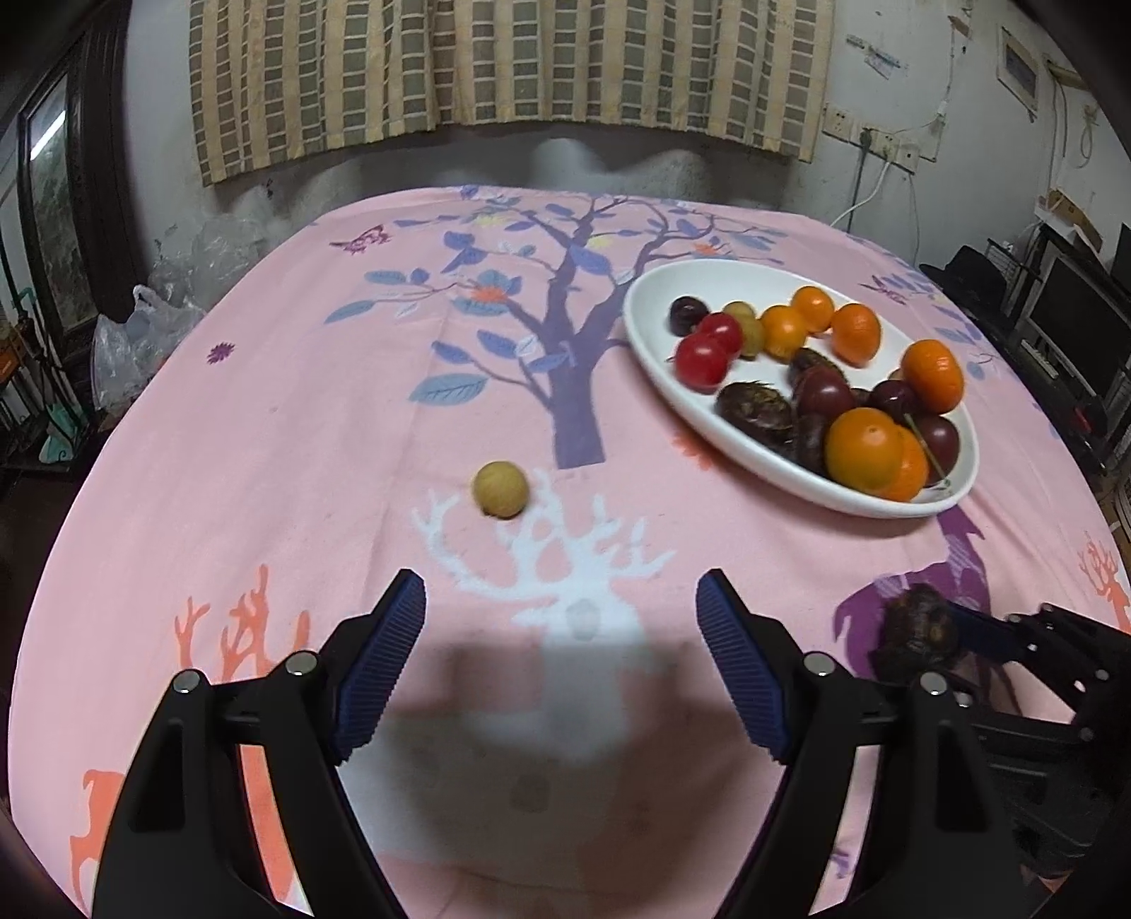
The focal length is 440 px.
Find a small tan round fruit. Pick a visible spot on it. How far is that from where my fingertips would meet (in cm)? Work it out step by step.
Where the fingertips would meet: at (558, 578), depth ≈ 13.1 cm
Small tan round fruit: at (500, 489), depth ≈ 17.6 cm
Ahead = object depth - fingertip depth = 17.6 - 13.1 = 4.5 cm
Right of the fingertips ≈ -2.4 cm
Down from the fingertips ≈ -2.5 cm
Distance = sqrt(ahead^2 + right^2 + down^2) = sqrt(4.5^2 + (-2.4)^2 + (-2.5)^2) = 5.7 cm
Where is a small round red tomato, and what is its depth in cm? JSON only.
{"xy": [700, 358], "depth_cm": 21.8}
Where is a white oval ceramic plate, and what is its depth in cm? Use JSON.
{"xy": [716, 282], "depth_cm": 30.6}
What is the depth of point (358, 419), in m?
0.21
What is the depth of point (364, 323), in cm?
27.6
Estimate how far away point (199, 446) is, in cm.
19.3
